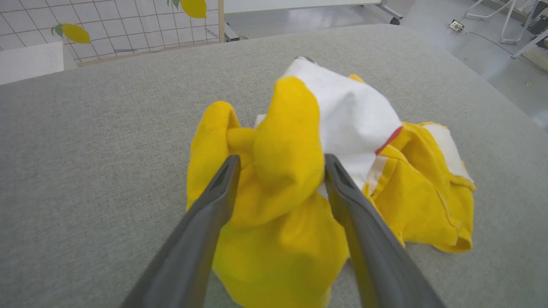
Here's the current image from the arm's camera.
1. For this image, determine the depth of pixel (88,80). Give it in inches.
The camera sees pixel (88,80) at a depth of 7.3 in.
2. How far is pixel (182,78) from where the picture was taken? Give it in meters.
Along the camera's viewing axis, pixel (182,78) is 0.209 m out.
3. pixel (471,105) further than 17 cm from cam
yep
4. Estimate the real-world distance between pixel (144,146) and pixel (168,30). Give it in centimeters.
A straight line from pixel (144,146) to pixel (168,30) would be 66.0 cm long.
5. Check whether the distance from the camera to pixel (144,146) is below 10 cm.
nope
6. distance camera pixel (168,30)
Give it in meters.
The estimated depth of pixel (168,30) from the camera is 0.653 m.
